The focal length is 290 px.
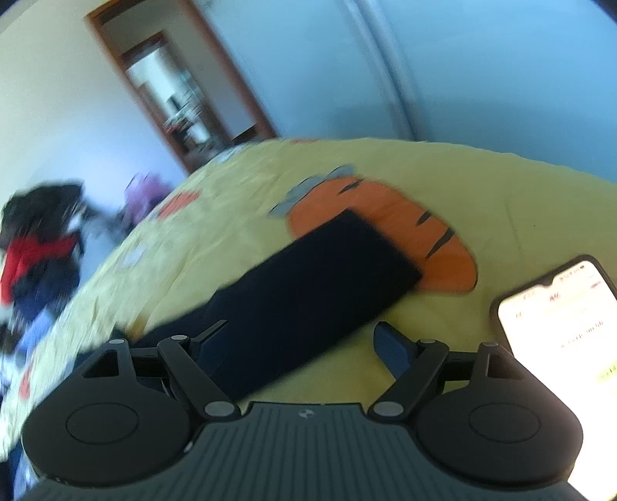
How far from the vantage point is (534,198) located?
6.08 inches

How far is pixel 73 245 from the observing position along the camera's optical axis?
1.474 meters

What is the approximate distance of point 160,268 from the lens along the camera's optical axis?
0.361 m

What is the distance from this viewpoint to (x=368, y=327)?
155mm

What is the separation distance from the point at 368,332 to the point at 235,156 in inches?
21.78

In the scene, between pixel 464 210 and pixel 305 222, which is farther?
pixel 305 222

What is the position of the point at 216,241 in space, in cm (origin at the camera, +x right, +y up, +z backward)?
(-10.1, 1.9, -32.2)

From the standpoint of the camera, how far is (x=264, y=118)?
4.034ft

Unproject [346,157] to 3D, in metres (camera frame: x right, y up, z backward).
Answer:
(0.049, 0.117, -0.316)

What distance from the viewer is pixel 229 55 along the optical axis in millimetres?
1023

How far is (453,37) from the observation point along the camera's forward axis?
372mm

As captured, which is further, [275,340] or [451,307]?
[275,340]

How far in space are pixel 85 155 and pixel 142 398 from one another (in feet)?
8.092

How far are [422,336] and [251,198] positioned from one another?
11.12 inches

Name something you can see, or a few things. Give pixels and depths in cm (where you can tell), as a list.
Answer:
- bedspread (482, 185): 18.9 cm
- navy sleeve (309, 285)
- doorway (185, 100): 354.8 cm
- lit phone (567, 332)

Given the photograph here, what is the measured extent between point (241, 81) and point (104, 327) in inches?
46.80

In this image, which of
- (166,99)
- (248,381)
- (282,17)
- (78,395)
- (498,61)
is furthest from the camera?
(166,99)

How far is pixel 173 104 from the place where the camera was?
11.332 feet
